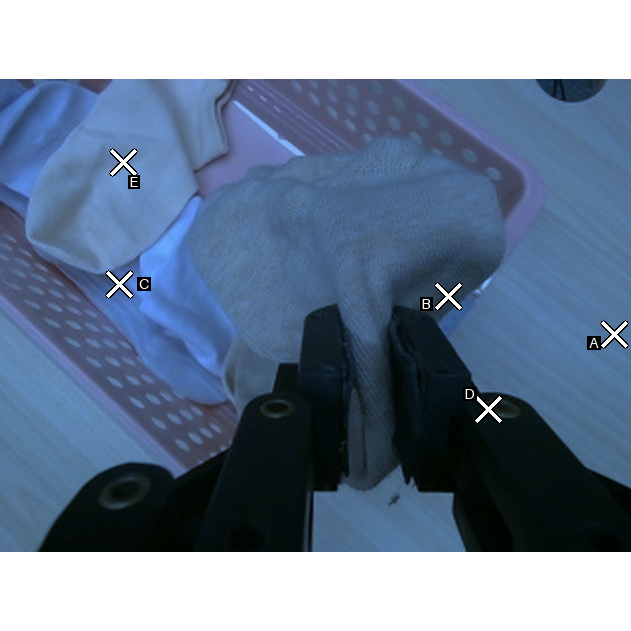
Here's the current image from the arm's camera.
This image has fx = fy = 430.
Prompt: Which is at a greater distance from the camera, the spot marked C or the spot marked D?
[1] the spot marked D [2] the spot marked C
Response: 2

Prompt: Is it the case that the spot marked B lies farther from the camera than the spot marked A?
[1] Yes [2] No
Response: 2

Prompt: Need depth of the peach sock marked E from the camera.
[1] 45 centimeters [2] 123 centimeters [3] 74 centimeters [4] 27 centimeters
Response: 4

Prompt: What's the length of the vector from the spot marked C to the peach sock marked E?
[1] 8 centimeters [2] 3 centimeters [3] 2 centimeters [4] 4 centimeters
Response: 1

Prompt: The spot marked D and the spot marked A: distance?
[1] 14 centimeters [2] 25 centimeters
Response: 2

